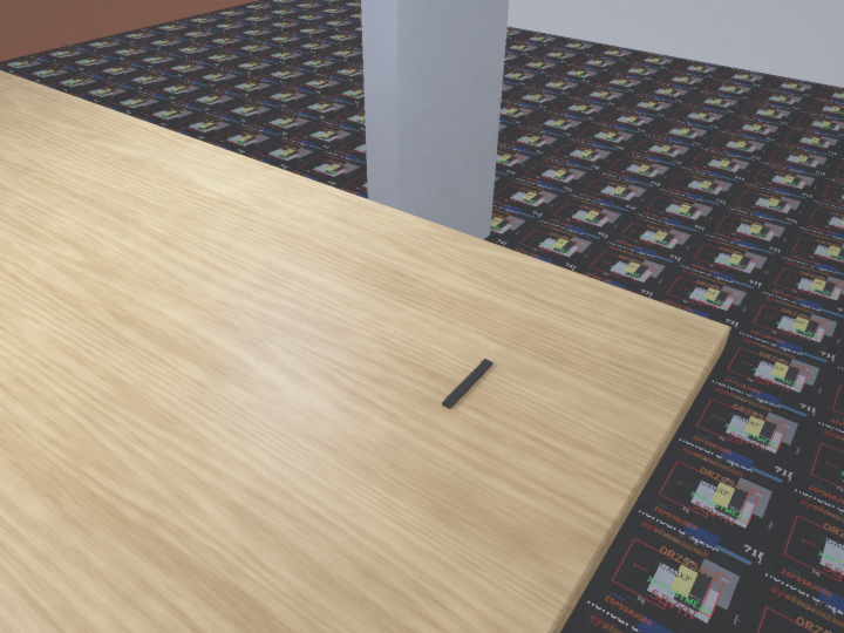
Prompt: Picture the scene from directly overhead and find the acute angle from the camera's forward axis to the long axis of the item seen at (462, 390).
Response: 34 degrees.

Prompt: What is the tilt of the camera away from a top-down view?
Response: 54 degrees.

